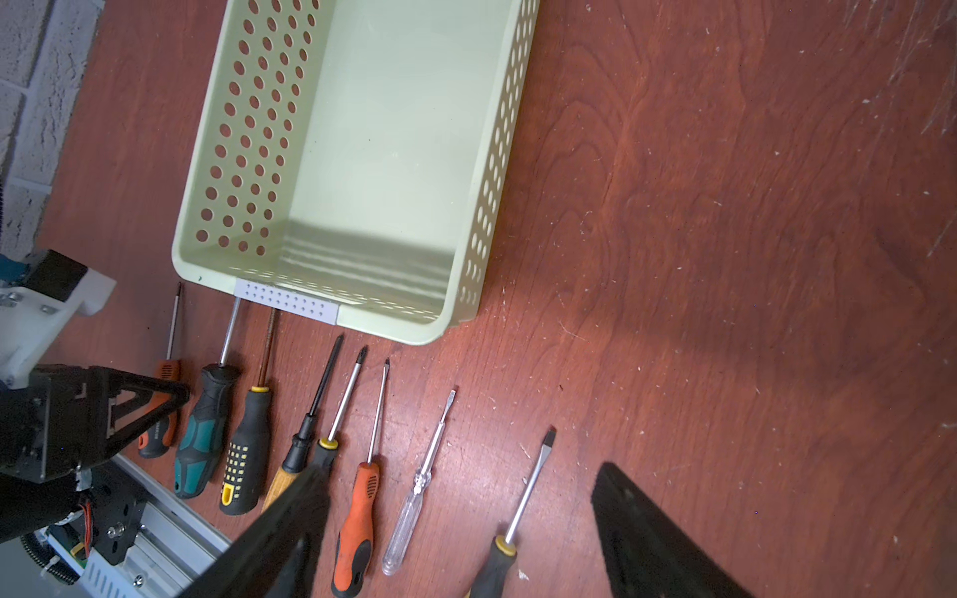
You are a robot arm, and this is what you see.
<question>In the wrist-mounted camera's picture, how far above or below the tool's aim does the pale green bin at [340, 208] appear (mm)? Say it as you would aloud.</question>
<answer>up: twenty-two millimetres</answer>
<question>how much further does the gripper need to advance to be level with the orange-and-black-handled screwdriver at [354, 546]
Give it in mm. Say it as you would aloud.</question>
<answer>seventy-seven millimetres</answer>
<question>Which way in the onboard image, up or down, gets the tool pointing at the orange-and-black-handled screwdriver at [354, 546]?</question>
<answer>down</answer>
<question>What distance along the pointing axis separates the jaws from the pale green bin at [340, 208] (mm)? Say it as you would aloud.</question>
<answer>two hundred twenty-five millimetres</answer>
